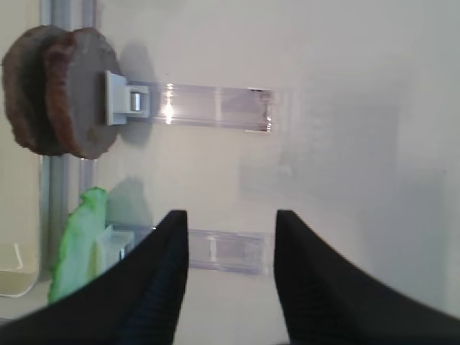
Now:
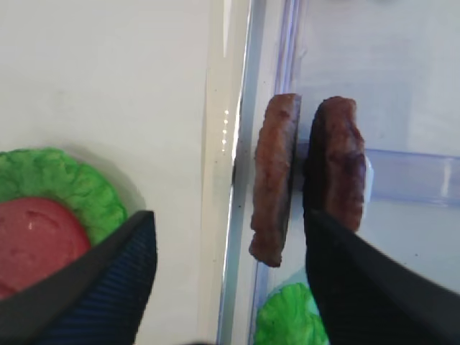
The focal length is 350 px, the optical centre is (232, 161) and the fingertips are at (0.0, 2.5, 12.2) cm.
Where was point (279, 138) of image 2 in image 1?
[14, 49]
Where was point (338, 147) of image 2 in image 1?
[49, 50]
